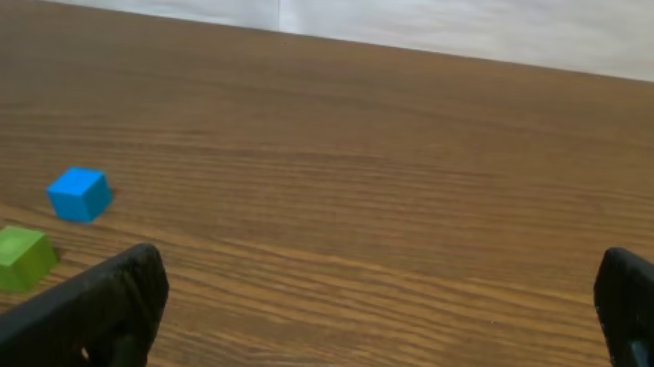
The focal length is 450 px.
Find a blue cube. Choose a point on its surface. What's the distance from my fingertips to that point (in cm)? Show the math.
Where the fingertips would meet: at (379, 269), depth ≈ 9.9 cm
Blue cube: at (79, 193), depth ≈ 31.2 cm
Ahead = object depth − fingertip depth = 31.2 − 9.9 = 21.3 cm
Right of the fingertips ≈ -20.9 cm
Down from the fingertips ≈ 1.3 cm
Total distance = √(ahead² + right² + down²) = √(21.3² + (-20.9)² + 1.3²) = 29.9 cm
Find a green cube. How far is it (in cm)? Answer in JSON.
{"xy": [14, 259], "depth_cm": 25.7}
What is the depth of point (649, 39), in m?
0.576
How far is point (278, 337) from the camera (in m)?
0.260
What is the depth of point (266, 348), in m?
0.254
